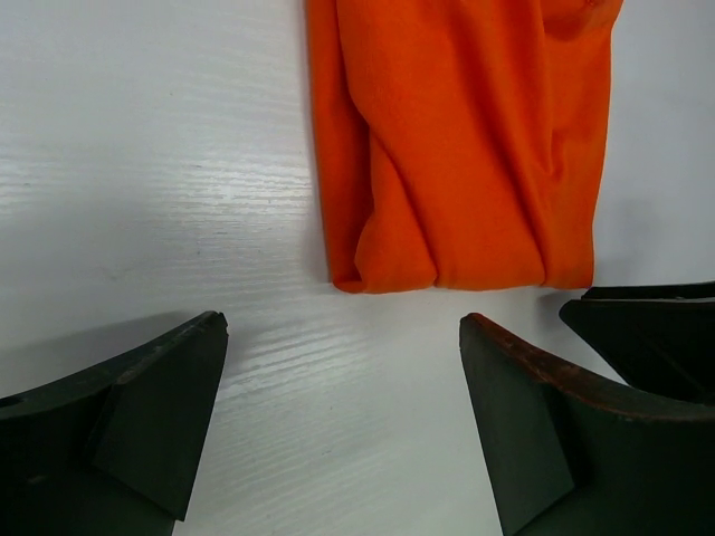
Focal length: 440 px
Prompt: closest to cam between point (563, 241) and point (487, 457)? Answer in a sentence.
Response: Between point (563, 241) and point (487, 457), the lens is nearest to point (487, 457).

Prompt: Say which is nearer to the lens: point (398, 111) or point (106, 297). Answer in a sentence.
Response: Comparing point (398, 111) with point (106, 297), the nearer to the camera is point (106, 297).

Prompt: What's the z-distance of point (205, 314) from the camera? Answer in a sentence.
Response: From the lens, point (205, 314) is about 145 mm away.

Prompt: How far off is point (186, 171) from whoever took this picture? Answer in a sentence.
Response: The depth of point (186, 171) is 150 mm.

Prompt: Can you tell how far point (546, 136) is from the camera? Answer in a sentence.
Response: Along the camera's viewing axis, point (546, 136) is 213 mm out.

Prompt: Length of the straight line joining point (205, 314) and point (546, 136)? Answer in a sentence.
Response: The vector from point (205, 314) to point (546, 136) has a length of 178 mm.

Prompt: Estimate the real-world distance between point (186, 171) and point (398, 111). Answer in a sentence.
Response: Going straight from point (186, 171) to point (398, 111) covers 82 mm.

